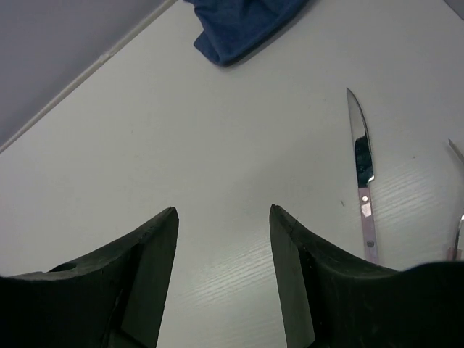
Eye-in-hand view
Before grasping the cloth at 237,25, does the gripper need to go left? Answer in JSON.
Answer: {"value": false}
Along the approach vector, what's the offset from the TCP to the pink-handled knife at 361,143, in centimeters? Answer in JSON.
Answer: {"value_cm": 14.6}
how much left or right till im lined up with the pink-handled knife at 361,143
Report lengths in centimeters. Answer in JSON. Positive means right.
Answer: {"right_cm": 14.6}
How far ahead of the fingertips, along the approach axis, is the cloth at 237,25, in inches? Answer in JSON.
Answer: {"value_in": 14.4}
